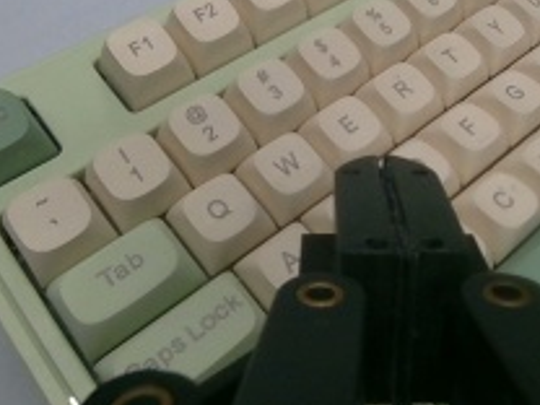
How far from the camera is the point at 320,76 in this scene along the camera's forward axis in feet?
0.458

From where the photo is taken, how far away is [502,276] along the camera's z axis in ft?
0.230

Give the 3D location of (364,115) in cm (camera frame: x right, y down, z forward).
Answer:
(2.4, -2.2, 13.7)

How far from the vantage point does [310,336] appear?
0.064 metres

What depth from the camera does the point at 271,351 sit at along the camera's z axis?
0.062 metres

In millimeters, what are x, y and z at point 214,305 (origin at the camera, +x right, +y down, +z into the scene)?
(-11, 20, 115)

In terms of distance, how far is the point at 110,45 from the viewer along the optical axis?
0.451 feet

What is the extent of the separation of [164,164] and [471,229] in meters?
0.069

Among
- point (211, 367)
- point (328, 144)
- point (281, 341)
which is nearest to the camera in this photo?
point (281, 341)

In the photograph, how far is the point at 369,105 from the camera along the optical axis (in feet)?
0.464

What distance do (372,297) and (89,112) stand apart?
0.093 metres

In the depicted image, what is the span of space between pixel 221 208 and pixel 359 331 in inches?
2.55

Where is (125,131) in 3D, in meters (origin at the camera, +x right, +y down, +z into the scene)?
(-0.034, -0.017, 0.138)

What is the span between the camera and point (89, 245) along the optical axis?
121 millimetres

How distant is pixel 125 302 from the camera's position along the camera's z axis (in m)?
0.114

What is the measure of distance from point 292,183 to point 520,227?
53 mm

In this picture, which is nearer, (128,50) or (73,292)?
(73,292)

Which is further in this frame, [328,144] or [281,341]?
[328,144]

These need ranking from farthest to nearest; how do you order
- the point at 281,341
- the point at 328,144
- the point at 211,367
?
the point at 328,144 > the point at 211,367 > the point at 281,341

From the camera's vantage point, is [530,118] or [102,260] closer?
[102,260]

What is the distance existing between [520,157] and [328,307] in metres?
0.087

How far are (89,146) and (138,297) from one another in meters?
0.042

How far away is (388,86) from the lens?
14.1cm
